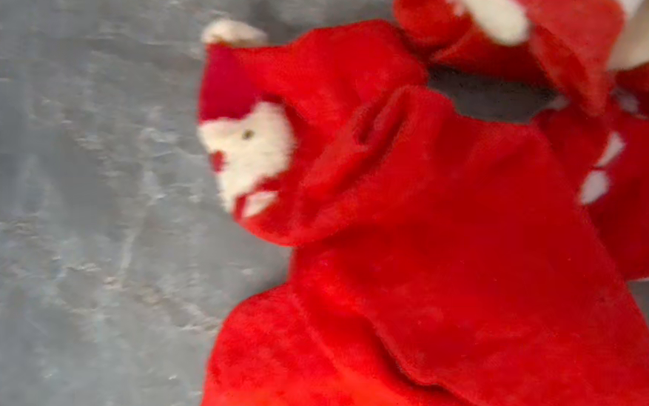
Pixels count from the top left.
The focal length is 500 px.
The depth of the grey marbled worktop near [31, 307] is 23.8 centimetres.
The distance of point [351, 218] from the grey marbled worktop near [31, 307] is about 18.1 centimetres.
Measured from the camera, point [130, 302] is 21.2 centimetres away.
